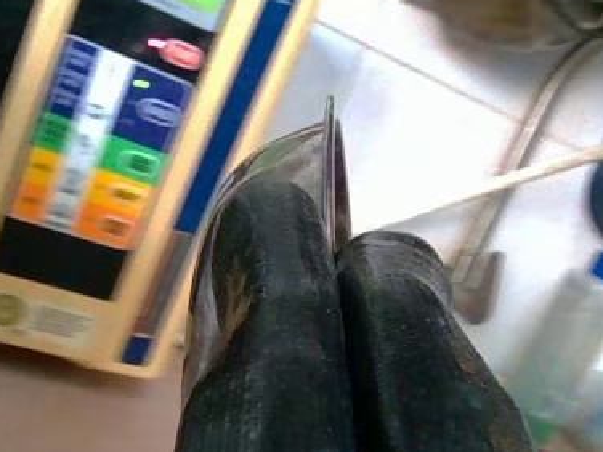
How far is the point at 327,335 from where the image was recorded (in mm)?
63

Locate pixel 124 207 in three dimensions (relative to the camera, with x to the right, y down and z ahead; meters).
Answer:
(-0.096, -0.010, 0.345)

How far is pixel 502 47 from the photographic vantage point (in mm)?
506

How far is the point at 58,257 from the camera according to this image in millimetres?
342

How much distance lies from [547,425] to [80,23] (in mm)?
554

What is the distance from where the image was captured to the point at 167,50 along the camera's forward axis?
32.8cm

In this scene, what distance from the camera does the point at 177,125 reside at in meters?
0.34

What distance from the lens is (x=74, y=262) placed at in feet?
1.13

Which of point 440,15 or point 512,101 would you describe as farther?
point 512,101

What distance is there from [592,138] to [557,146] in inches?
1.44

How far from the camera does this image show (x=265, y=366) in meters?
0.06

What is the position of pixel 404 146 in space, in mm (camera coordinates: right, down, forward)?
(91, -70, 575)

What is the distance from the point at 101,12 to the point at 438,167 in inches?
14.14

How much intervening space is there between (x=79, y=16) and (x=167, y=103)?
60 mm

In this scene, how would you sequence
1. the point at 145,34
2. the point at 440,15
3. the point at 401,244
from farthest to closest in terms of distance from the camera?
1. the point at 440,15
2. the point at 145,34
3. the point at 401,244

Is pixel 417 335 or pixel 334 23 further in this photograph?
pixel 334 23

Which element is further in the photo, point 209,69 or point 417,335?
point 209,69

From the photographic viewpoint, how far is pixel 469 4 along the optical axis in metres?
0.48

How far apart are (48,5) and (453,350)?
298 millimetres

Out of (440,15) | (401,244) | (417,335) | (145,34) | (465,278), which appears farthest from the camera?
(465,278)

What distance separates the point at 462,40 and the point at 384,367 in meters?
0.55

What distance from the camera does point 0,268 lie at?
0.33 m

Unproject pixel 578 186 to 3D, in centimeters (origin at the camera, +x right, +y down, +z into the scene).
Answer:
(26.2, -3.7, 61.9)
